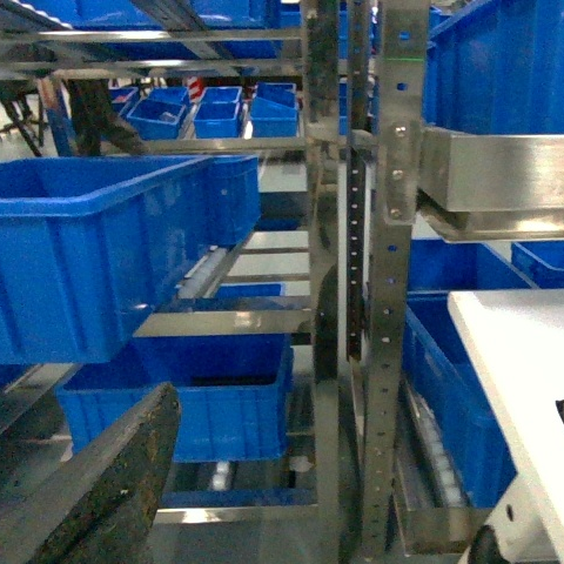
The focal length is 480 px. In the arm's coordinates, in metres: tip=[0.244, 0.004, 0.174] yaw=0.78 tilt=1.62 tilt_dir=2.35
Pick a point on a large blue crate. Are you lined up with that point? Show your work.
Large blue crate: at (58, 252)
Where the gripper would land if lowered straight down: below the picture
Gap right in the picture ≈ -0.266 m
Gap up in the picture ≈ 0.327 m
Picture right, in the arm's axes = (cos(yaw), sin(yaw)) = (cos(0.78), sin(0.78)) = (0.711, 0.703)
Picture up, in the arm's axes = (-sin(yaw), cos(yaw)) = (-0.703, 0.711)
Move = gap right × picture right + gap up × picture up = -0.266 × (0.711, 0.703) + 0.327 × (-0.703, 0.711) = (-0.419, 0.045) m
New position = tip + move = (0.244, 0.004) + (-0.419, 0.045) = (-0.175, 0.049) m
Distance to move = √((-0.419)² + 0.045²) = 0.421 m
Lined up (within 0.02 m)? 0.421 ≥ 0.02, so no
